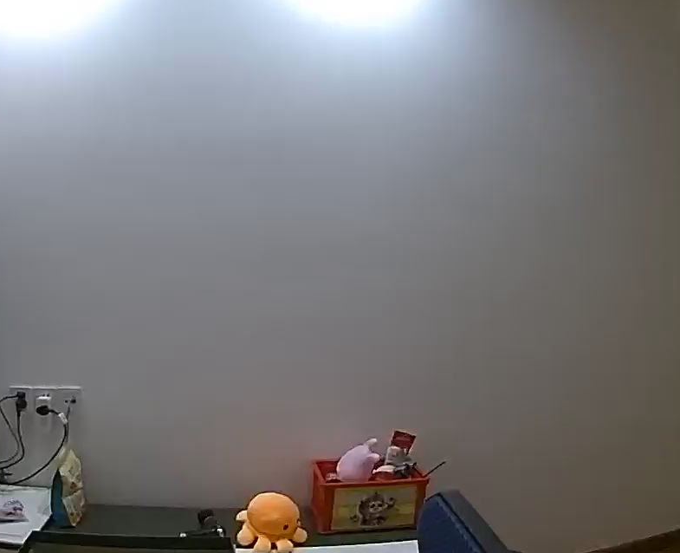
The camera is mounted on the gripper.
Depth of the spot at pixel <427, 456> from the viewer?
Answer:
Approx. 168.0 centimetres.
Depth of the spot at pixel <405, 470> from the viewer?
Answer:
Approx. 153.7 centimetres.
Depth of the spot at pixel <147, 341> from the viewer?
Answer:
Approx. 150.2 centimetres.
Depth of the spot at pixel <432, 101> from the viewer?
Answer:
Approx. 174.3 centimetres.
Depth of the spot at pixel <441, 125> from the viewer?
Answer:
Approx. 174.4 centimetres.
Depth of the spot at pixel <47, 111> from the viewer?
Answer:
Approx. 147.0 centimetres.
